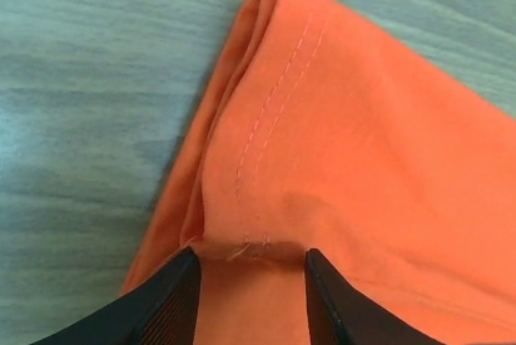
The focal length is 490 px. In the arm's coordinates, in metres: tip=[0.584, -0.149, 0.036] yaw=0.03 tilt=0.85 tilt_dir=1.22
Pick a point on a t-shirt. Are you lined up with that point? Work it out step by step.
T-shirt: pixel (332, 142)
Going straight down, the gripper lands at: (247, 250)
Error right in the picture ~ 0.031 m
Error up in the picture ~ 0.033 m
Picture right, in the arm's axes = (cos(yaw), sin(yaw)) = (cos(0.03), sin(0.03)) = (1.000, 0.030)
Picture up, in the arm's axes = (-sin(yaw), cos(yaw)) = (-0.030, 1.000)
Move = error right * picture right + error up * picture up = 0.031 * (1.000, 0.030) + 0.033 * (-0.030, 1.000) = (0.030, 0.034) m
New position = tip + move = (0.584, -0.149) + (0.030, 0.034) = (0.614, -0.115) m
Length of the move = sqrt(0.030**2 + 0.034**2) = 0.045 m
Lined up (within 0.02 m)? 0.045 >= 0.02, so no
